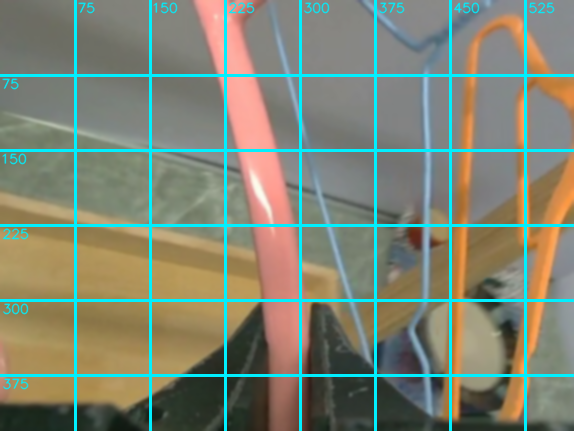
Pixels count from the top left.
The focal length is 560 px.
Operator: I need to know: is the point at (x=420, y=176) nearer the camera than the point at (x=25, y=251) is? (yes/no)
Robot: No
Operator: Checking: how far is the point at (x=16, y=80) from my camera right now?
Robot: I'd say 672 millimetres.
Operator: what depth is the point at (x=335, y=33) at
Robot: Maybe 626 millimetres.
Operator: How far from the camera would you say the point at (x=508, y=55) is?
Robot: Somewhere near 641 millimetres.
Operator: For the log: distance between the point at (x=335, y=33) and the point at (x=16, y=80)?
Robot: Around 371 millimetres, point to point.
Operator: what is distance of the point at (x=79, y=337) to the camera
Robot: I'd estimate 604 millimetres.
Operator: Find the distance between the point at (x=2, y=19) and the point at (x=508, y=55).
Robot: Around 549 millimetres.
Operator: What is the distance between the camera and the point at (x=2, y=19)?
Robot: Its depth is about 600 millimetres.
